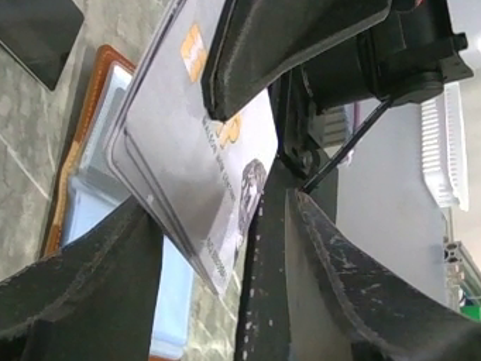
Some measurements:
Tell me the distance from the viewpoint to pixel (251, 69). [cm]
Answer: 14.3 centimetres
Pixel (196, 338) or the card holder near (72, 162): which one is farther away from the camera?
Answer: pixel (196, 338)
In this picture, how far from the camera is pixel (378, 147) in cm?
Answer: 72.1 centimetres
Camera distance of pixel (360, 45) in cm?
Answer: 50.0 centimetres
Would you say pixel (98, 336) or pixel (288, 162) is farther from the camera?
Answer: pixel (288, 162)
At what distance from the camera does pixel (102, 240) appear in cm?
Answer: 10.7 centimetres
